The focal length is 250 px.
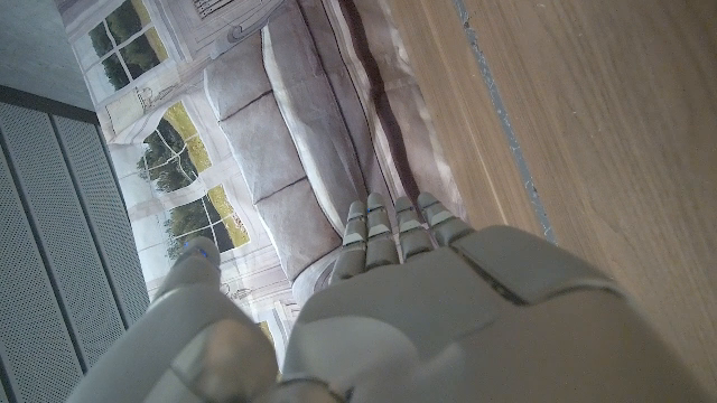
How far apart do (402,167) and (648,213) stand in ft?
1.385

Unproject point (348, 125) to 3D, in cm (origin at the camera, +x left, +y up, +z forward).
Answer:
(0.9, 16.7, 55.0)

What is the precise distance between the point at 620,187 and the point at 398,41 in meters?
0.521

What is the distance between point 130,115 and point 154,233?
304 mm

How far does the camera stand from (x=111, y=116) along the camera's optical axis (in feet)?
2.250

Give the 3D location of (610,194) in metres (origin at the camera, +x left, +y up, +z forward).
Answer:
(-0.200, 0.010, 0.194)

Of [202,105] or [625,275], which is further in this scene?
[202,105]

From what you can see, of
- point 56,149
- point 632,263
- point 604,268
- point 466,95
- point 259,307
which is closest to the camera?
point 632,263

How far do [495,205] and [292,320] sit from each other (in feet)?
1.623

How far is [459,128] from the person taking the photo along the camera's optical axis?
0.428 meters

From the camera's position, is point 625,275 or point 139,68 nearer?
point 625,275

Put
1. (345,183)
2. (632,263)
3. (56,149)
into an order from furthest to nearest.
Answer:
1. (56,149)
2. (345,183)
3. (632,263)

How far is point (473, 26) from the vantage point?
28.9cm

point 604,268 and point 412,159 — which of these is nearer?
point 604,268

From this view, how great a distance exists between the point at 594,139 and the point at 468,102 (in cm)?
19.7

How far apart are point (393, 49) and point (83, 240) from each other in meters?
1.550

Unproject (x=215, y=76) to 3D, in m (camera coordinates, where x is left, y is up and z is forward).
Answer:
(0.310, 0.273, 0.562)

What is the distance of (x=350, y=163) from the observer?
1.825 feet

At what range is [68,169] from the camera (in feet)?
3.954

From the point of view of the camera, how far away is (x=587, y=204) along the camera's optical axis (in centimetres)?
21.9

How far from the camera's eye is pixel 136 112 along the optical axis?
0.677 meters

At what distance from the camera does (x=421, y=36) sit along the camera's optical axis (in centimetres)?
45.1

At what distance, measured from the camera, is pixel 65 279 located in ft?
3.501
